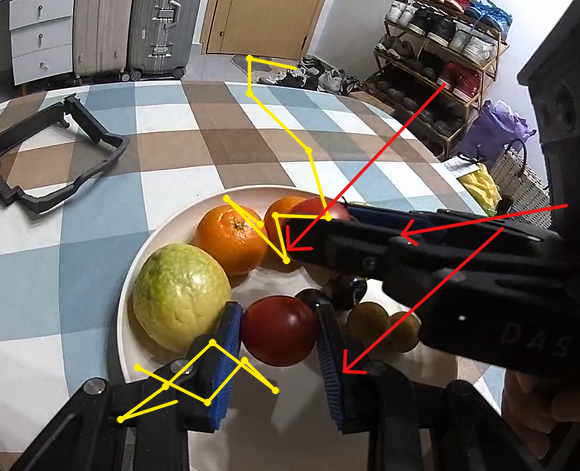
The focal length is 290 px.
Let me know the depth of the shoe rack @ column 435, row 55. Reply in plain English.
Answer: Approximately 1222 millimeters.
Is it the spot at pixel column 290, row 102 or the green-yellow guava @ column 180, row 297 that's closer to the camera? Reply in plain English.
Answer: The green-yellow guava @ column 180, row 297, it seems.
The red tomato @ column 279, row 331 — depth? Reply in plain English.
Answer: The red tomato @ column 279, row 331 sits about 105 millimeters away.
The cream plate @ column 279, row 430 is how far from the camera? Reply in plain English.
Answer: Maybe 123 millimeters.
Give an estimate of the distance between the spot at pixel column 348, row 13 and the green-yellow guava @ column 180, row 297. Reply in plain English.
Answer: Best guess: 2438 millimeters.
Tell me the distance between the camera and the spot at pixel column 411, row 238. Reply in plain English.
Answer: 90 millimeters, roughly.
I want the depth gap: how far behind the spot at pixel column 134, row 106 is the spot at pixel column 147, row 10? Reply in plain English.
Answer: 689 millimeters behind.
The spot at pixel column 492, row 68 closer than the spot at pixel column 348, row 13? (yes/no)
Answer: Yes
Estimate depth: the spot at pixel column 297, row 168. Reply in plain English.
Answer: Somewhere near 281 millimeters.
